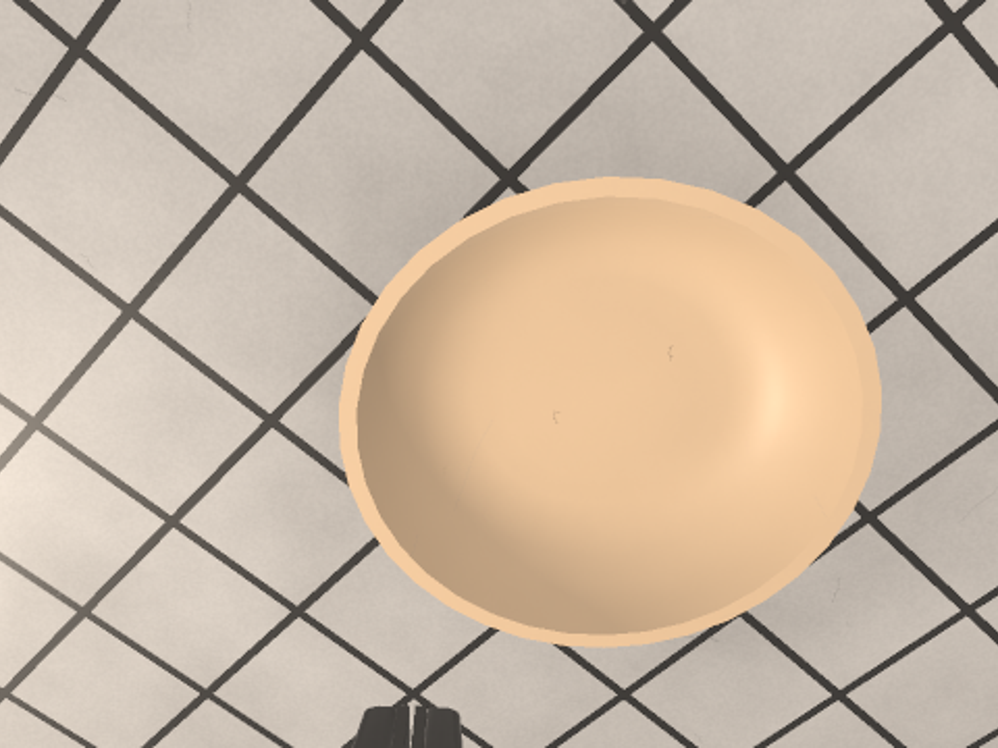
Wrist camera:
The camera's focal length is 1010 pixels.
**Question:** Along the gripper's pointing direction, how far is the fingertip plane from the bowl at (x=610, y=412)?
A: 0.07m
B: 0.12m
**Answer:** A

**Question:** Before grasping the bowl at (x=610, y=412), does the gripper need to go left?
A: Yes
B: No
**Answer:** B

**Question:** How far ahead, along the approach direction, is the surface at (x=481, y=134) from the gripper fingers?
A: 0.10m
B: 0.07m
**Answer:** B

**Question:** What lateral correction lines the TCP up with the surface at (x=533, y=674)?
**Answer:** 0.02m to the right

